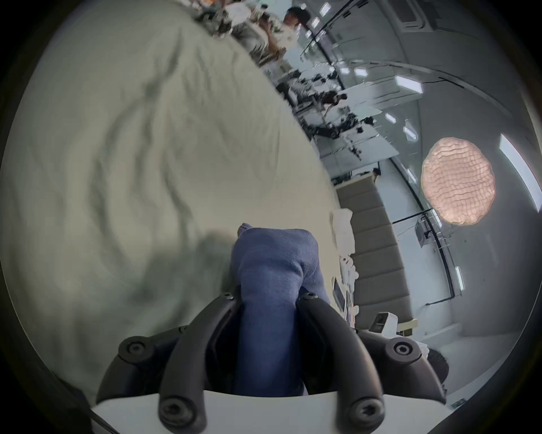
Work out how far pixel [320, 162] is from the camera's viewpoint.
108.1cm
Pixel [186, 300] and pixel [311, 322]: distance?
9.6cm
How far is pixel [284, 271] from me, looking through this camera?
9.5cm
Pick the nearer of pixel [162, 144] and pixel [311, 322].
pixel [311, 322]
